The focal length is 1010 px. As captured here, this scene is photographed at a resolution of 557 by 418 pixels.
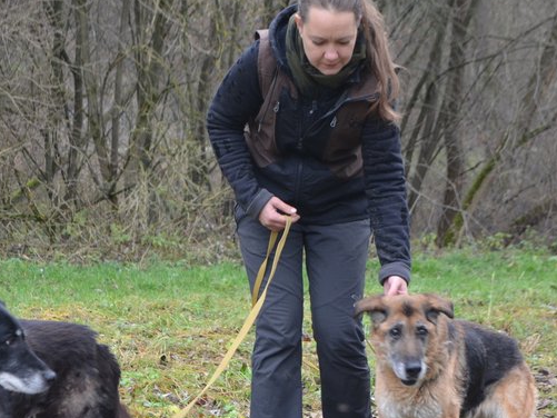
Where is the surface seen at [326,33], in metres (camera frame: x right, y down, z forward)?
(0.21, -0.79, 4.58)

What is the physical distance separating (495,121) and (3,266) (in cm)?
1035

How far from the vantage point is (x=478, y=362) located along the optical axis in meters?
5.44

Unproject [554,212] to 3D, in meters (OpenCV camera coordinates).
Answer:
(5.22, 0.08, 19.16)

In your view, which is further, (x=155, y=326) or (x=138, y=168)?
(x=138, y=168)

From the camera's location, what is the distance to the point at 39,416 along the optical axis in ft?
14.9

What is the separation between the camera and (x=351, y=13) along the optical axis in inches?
180

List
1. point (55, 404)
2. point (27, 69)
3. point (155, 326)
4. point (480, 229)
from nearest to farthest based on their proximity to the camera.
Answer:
1. point (55, 404)
2. point (155, 326)
3. point (27, 69)
4. point (480, 229)

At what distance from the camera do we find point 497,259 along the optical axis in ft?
54.4

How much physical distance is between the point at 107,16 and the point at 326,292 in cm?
1373

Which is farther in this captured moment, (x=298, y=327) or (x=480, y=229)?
(x=480, y=229)

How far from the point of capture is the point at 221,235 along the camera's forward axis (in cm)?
1682

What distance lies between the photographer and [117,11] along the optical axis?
17867 millimetres

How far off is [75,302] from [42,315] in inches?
46.6

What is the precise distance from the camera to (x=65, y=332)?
15.4 feet

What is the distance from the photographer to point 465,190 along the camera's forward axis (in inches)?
803

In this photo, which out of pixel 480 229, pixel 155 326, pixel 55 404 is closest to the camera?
pixel 55 404

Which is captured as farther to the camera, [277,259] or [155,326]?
[155,326]

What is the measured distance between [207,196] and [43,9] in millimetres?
4103

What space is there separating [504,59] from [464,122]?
1.54m

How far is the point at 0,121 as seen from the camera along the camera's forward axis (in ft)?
52.9

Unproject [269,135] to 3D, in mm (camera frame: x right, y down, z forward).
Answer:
(-45, -369, 5067)

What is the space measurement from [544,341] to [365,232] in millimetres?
5122
